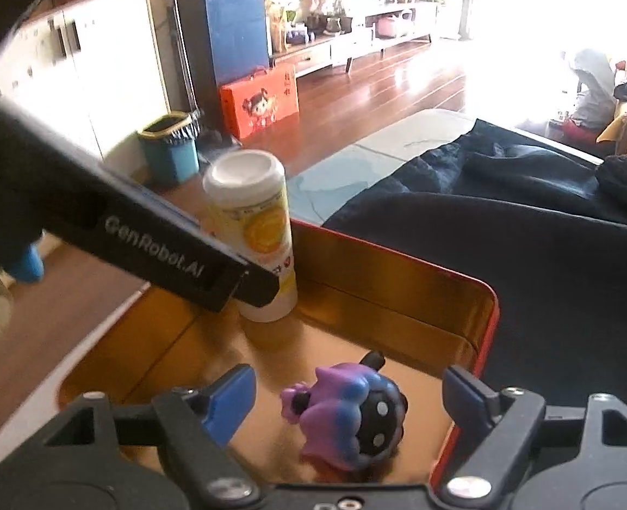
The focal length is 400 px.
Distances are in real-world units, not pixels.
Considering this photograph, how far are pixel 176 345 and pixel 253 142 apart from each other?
6.682ft

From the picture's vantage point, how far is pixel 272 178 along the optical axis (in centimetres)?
21.7

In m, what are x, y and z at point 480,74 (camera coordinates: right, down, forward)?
(1.428, -1.612, 3.091)

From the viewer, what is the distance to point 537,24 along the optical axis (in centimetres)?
338.7

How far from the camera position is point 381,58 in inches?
133.17

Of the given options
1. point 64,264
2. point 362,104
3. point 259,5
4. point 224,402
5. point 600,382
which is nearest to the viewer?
point 224,402

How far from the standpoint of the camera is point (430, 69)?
314.3 centimetres

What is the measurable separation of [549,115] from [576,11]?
2105 mm

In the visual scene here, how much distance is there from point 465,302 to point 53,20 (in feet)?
5.983

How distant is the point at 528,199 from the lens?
1.221ft

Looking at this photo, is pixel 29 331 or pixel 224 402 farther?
pixel 29 331

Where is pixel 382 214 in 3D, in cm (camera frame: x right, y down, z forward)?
(6.0, -3.6, 35.4)

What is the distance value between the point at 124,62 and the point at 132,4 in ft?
0.933

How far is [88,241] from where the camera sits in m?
0.101

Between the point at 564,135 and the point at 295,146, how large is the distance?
64.56 inches

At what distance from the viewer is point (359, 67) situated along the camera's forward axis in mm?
3162

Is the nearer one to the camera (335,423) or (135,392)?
(335,423)

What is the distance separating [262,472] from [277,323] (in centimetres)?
10.7

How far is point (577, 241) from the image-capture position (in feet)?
0.926

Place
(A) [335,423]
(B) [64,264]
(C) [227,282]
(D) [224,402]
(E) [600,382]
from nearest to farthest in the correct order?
(D) [224,402]
(C) [227,282]
(A) [335,423]
(E) [600,382]
(B) [64,264]

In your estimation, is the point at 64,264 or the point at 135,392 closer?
the point at 135,392

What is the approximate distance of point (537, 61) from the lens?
298.5 centimetres

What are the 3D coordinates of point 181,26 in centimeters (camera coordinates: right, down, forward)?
(-72.9, -122.7, 185.2)
